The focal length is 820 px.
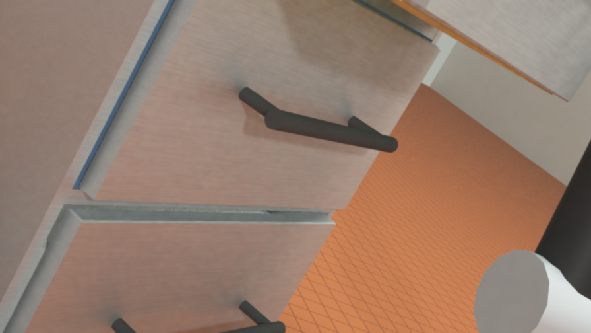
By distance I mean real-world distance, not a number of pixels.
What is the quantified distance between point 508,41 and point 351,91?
5.83 inches

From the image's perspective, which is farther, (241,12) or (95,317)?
(95,317)

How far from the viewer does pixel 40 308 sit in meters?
0.41

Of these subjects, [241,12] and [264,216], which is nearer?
[241,12]

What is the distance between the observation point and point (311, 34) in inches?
18.22

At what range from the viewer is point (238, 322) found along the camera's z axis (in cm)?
60.7

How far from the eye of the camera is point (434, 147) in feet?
8.95

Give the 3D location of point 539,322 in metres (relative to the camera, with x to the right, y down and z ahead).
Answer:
(0.174, 0.111, 0.585)

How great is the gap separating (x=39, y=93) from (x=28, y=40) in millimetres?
29

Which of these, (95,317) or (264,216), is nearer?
(95,317)

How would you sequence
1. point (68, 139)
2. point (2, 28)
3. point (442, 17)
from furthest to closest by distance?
point (2, 28) > point (68, 139) > point (442, 17)

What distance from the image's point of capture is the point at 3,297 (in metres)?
0.41

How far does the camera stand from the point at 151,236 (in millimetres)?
455

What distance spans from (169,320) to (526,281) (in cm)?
26.7

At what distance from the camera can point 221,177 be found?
18.72 inches

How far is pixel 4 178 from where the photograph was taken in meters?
0.41

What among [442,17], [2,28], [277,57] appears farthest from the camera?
[277,57]

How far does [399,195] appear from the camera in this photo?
1.69m

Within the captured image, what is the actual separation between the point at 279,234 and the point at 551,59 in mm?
219

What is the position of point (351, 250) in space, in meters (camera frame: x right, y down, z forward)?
(0.079, 0.119, 1.162)

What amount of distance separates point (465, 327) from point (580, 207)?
54.2 cm

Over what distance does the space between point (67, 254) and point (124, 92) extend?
0.09 meters

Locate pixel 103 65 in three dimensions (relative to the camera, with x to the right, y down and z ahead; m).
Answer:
(-0.090, -0.047, 0.384)
